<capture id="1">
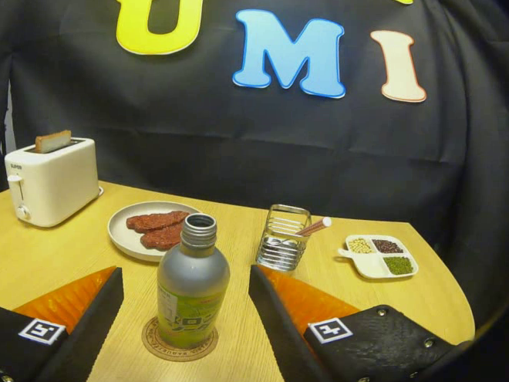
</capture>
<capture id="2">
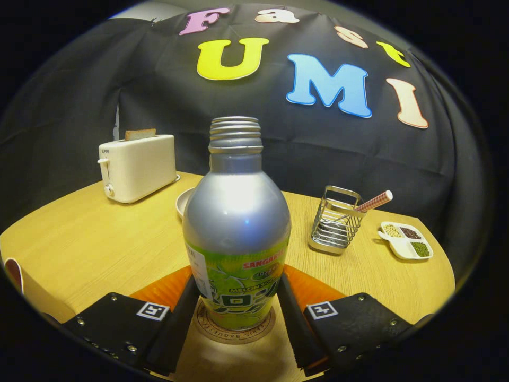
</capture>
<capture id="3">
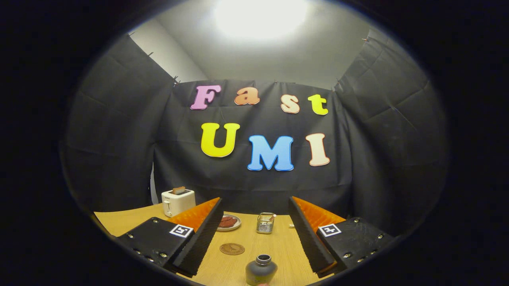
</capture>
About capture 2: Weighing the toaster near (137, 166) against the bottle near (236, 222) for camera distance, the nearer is the bottle.
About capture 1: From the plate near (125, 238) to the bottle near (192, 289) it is 299mm.
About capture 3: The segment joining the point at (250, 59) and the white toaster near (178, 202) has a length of 2644mm.
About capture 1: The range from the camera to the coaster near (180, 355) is 207mm.
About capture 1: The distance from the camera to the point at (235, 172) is 726mm.
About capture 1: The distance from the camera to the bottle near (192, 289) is 161mm.
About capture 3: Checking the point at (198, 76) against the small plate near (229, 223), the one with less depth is the small plate near (229, 223).
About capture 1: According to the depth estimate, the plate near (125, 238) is 397mm from the camera.
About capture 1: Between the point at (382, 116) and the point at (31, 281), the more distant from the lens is the point at (382, 116).
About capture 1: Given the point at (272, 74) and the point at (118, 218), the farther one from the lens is the point at (272, 74).
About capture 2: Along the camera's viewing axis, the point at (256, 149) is 85mm out.
